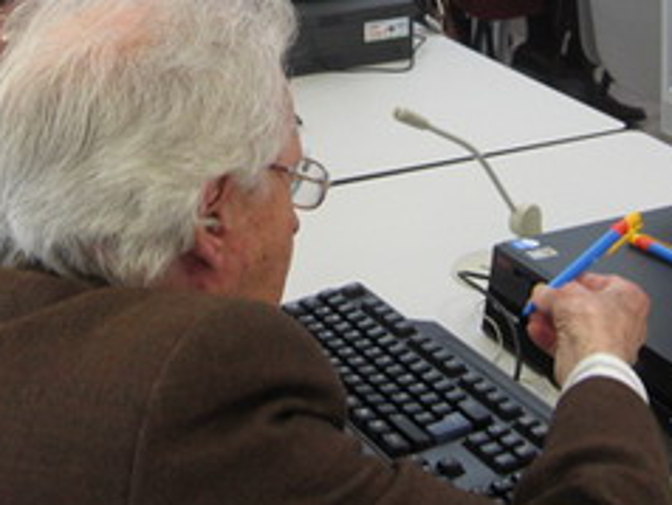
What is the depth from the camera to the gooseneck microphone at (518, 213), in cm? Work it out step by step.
Edge pixels: (402, 107), (536, 236)
Physical size parallel to the image plane ~ 21.4 cm
Size in the image = sqrt((536 - 402)**2 + (236 - 107)**2) = 186 px
Focal length ~ 1490 px
Distance from the camera = focal length * physical size / size in the image = 1490 * 21.4 / 186 = 171.4 cm
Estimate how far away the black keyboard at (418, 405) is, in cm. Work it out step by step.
Edge pixels: (284, 306), (526, 467)
Physical size parallel to the image plane ~ 27.0 cm
Size in the image = sqrt((526 - 284)**2 + (467 - 306)**2) = 291 px
Distance from the camera = focal length * physical size / size in the image = 1490 * 27.0 / 291 = 138.2 cm
